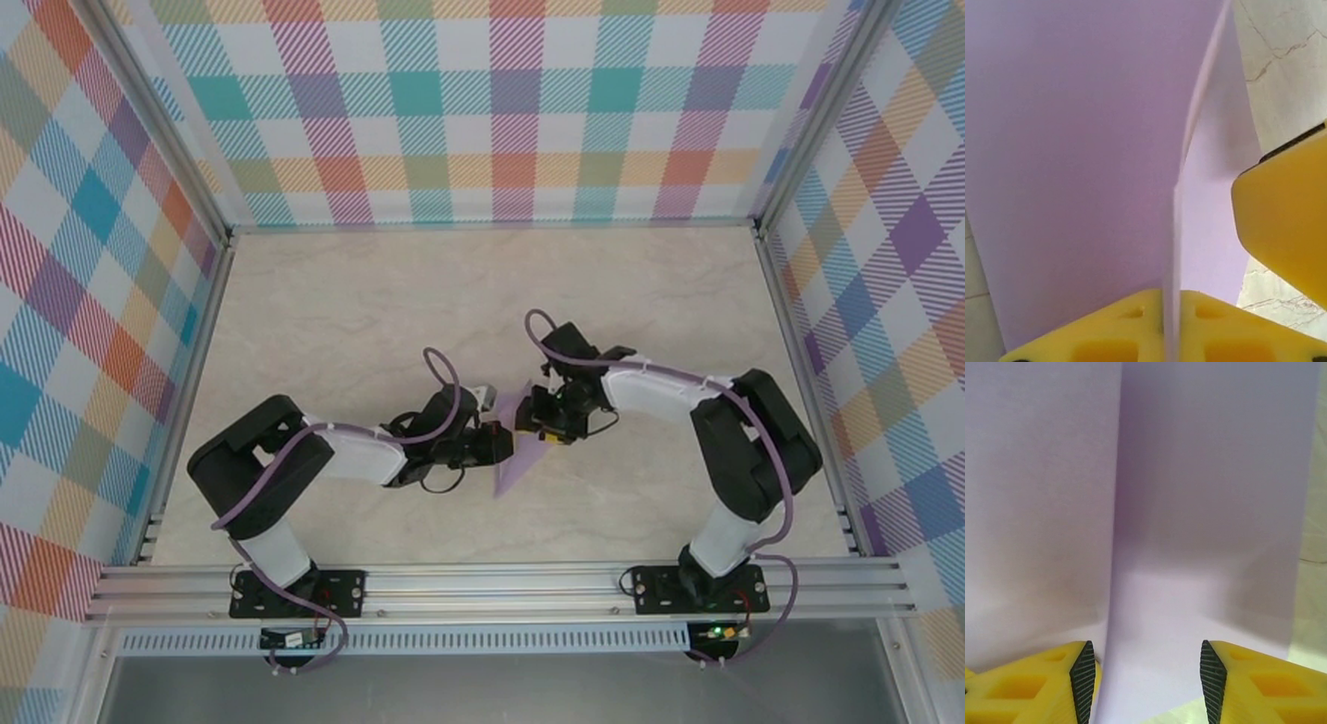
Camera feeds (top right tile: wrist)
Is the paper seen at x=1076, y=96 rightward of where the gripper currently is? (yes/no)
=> No.
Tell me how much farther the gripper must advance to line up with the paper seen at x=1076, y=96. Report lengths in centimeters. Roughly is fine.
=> 3 centimeters.
